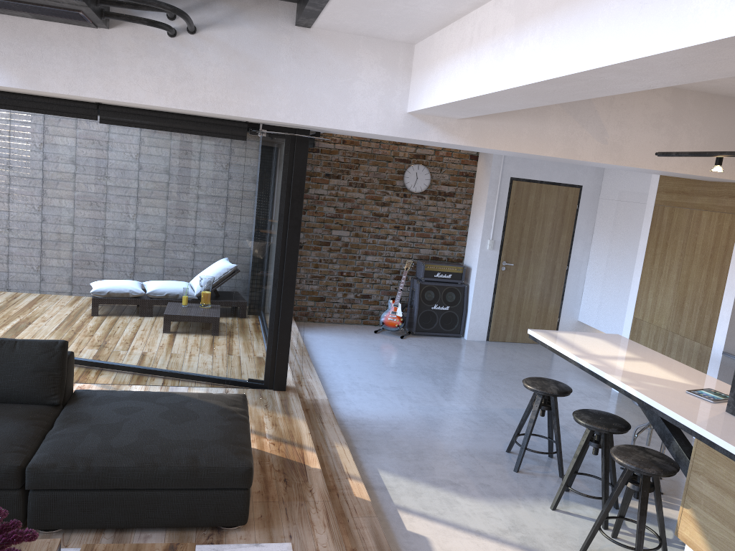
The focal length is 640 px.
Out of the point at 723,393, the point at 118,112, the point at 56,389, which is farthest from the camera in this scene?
the point at 118,112

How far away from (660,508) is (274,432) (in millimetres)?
2387

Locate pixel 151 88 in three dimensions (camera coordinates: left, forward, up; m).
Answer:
(1.35, 3.99, 1.23)

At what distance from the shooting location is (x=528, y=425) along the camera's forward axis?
459 centimetres

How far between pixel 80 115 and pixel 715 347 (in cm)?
536

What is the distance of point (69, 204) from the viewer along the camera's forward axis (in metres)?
5.00

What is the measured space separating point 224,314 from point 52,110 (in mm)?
1885

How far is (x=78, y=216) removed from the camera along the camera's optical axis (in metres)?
5.01

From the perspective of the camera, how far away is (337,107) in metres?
4.26

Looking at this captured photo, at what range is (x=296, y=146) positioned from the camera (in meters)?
4.74

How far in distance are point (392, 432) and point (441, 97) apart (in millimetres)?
2633

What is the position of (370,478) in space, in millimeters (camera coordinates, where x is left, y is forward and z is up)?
(-21, 4236, -1284)

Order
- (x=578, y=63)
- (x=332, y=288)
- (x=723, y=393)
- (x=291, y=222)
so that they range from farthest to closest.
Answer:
1. (x=332, y=288)
2. (x=291, y=222)
3. (x=723, y=393)
4. (x=578, y=63)

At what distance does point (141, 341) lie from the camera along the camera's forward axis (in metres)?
5.14

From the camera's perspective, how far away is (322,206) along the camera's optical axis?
7974mm

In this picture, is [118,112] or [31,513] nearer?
[31,513]

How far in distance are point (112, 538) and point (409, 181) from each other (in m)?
5.99

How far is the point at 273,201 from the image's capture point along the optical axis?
4.87m

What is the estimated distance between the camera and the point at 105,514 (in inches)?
116

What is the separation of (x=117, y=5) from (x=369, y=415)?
3494mm

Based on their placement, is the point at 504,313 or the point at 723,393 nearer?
the point at 723,393

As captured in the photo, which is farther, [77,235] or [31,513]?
[77,235]

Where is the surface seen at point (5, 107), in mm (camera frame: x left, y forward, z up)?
(2416, 4246, 1188)
